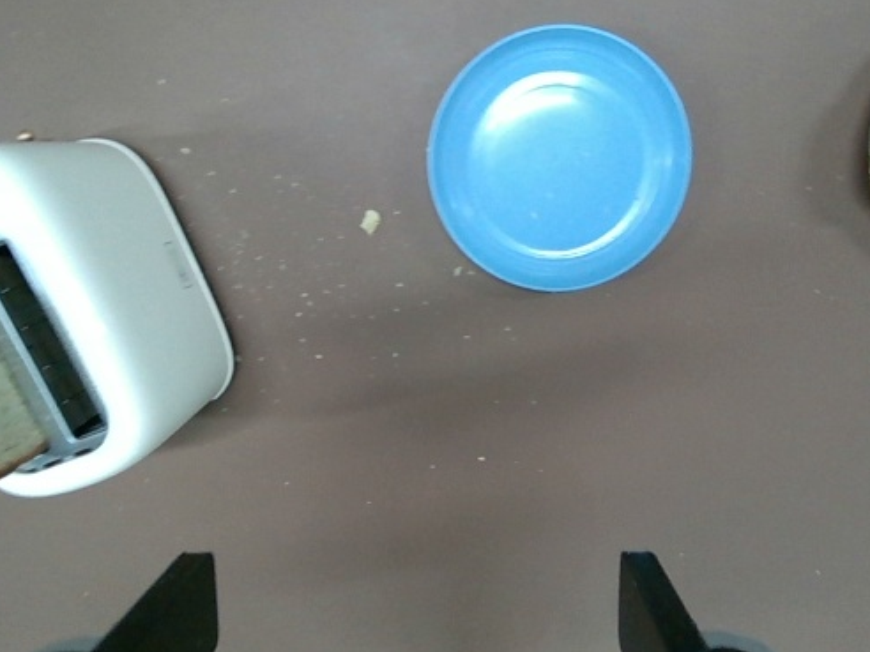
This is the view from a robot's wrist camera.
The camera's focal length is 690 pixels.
> Answer false or true: in the wrist camera view, the gripper is to the right of the toaster at <62, 230>.
true
> Which edge of the toaster at <62, 230>, right or left as the camera sees it, should a person grab to hold it at the end farthest from the gripper?
left
